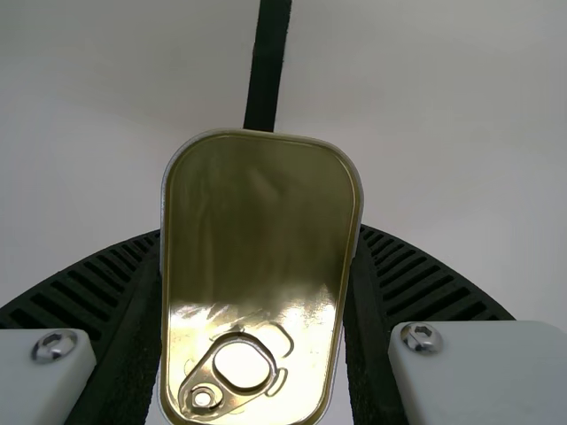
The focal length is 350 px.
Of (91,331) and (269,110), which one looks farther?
(269,110)

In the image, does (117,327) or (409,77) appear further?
(409,77)

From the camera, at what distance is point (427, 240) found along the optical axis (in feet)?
0.780

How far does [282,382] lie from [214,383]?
20mm

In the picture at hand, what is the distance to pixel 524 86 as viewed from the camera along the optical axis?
23.2 cm

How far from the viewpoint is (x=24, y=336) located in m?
0.064

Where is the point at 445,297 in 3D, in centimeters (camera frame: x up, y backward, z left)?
(-2.0, -8.0, -3.7)

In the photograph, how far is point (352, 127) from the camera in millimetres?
225

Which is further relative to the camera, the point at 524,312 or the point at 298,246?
the point at 524,312

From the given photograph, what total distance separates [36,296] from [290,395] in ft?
0.237

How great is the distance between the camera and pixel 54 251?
215 mm

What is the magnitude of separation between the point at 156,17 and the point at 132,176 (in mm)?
97

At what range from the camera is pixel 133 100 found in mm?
210

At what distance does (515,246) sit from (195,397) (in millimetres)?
241

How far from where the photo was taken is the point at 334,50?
21.8cm

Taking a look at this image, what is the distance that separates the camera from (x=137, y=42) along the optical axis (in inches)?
8.14

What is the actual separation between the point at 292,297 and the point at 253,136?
0.047 metres

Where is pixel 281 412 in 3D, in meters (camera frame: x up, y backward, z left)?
(-0.060, -0.103, 0.001)

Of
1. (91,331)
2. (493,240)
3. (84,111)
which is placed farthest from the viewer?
(493,240)

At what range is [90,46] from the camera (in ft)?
0.672

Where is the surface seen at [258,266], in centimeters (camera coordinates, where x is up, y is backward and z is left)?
(-1.6, -9.9, 0.7)

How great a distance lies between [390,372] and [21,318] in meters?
0.077

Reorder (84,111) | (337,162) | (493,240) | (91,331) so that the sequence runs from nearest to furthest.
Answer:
(91,331) < (337,162) < (84,111) < (493,240)
